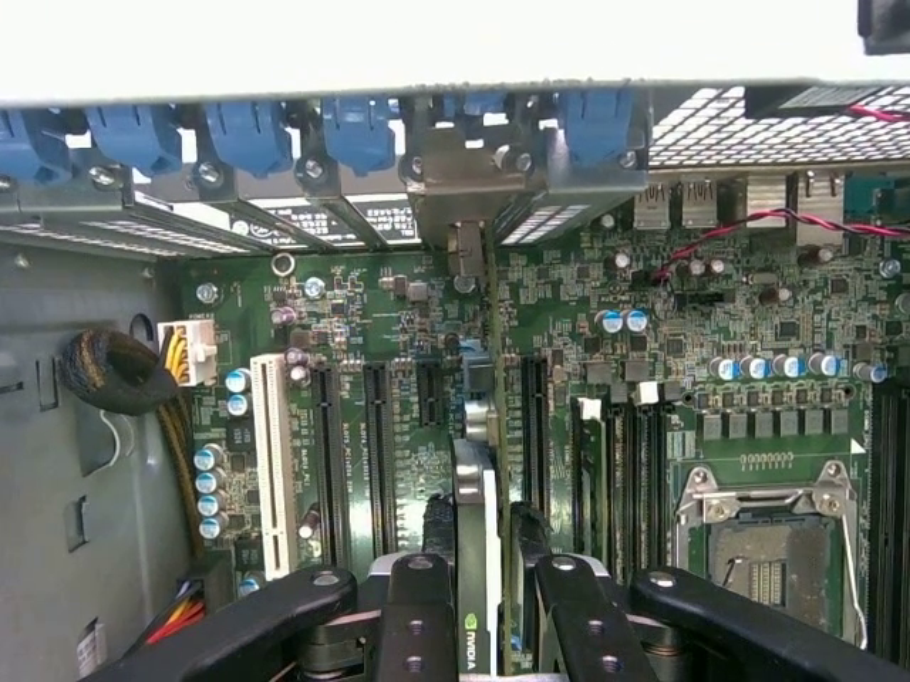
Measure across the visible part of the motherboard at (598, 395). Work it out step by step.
Real size ≈ 26.5 cm
Edge pixels: (217, 364), (873, 419)
Apparent size = √((873 - 217)² + (419 - 364)²) = 658 px
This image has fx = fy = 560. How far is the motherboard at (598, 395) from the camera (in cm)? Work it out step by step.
Distance = focal length × real size / apparent size = 560 × 26.5 / 658 = 22.6 cm
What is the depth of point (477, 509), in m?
0.145
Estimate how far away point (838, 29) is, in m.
0.069
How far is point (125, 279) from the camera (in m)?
0.192
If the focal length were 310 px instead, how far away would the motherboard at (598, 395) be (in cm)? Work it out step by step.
Distance = focal length × real size / apparent size = 310 × 26.5 / 658 = 12.5 cm
